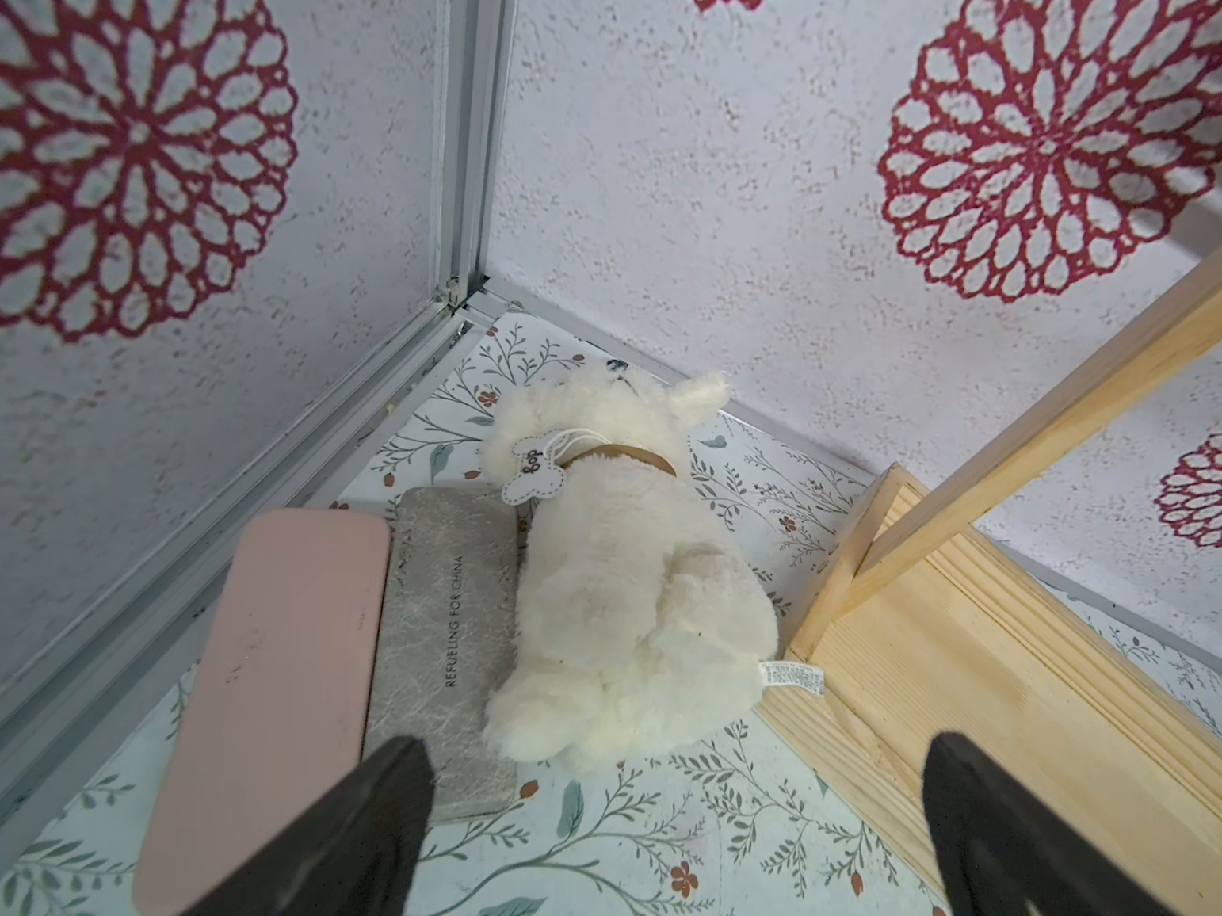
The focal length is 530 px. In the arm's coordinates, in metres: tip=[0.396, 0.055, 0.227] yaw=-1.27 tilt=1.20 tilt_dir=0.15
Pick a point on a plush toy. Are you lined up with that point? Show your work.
Plush toy: pixel (632, 582)
Where the gripper would land, going straight down: (525, 877)
Offset right in the picture ≈ 0.011 m
Offset up in the picture ≈ 0.088 m
Picture right, in the arm's axes = (cos(yaw), sin(yaw)) = (cos(-1.27), sin(-1.27)) = (0.296, -0.955)
Picture up, in the arm's axes = (-sin(yaw), cos(yaw)) = (0.955, 0.296)
Move = offset right × picture right + offset up × picture up = 0.011 × (0.296, -0.955) + 0.088 × (0.955, 0.296) = (0.087, 0.016) m
Target = tip + move = (0.396, 0.055) + (0.087, 0.016) = (0.483, 0.071) m
Distance to move = √(0.087² + 0.016²) = 0.088 m
Lined up (within 0.02 m)? 0.088 ≥ 0.02, so no
